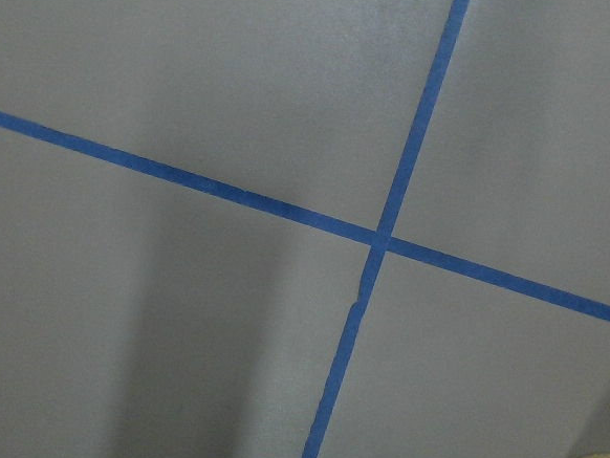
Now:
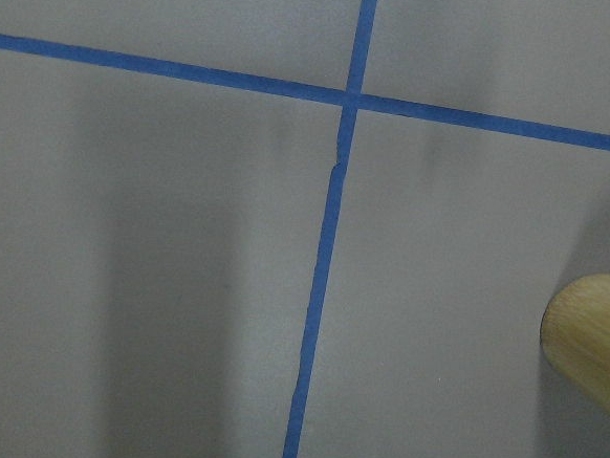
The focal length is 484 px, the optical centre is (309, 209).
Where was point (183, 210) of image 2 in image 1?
[198, 323]
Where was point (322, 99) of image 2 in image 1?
[351, 235]
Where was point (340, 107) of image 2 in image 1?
[368, 246]
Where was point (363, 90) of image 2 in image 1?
[393, 233]
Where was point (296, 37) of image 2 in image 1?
[334, 172]
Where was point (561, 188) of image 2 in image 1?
[581, 359]
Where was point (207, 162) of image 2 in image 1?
[228, 281]
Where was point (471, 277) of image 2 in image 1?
[477, 436]
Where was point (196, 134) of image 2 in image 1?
[222, 252]
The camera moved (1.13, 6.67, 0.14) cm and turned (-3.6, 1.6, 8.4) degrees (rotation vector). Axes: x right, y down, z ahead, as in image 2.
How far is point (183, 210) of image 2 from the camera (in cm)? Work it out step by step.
Match in image 1: (198, 323)
Lens distortion: small
With the camera's turn undone = (198, 323) rotated by (3.6, -1.6, -8.4) degrees = (201, 308)
Shift in y = 308 - 210 = 98 px
Pixels from centre = 308 - 209 = 99 px
Depth = (focal length * move down - pixels from centre * move ahead) / shift = (484 * 6.67 - 99 * 0.14) / 98 = (3228.28 - 13.86) / 98 = 3214.42 / 98 = 32.8 cm
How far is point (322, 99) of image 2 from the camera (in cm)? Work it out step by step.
Match in image 1: (351, 235)
Lens distortion: small
With the camera's turn undone = (351, 235) rotated by (3.6, -1.6, -8.4) degrees = (339, 199)
Shift in y = 199 - 99 = 100 px
Pixels from centre = 199 - 209 = -10 px
Depth = (focal length * move down - pixels from centre * move ahead) / shift = (484 * 6.67 - (-10) * 0.14) / 100 = (3228.28 - (-1.4)) / 100 = 3229.68 / 100 = 32.3 cm
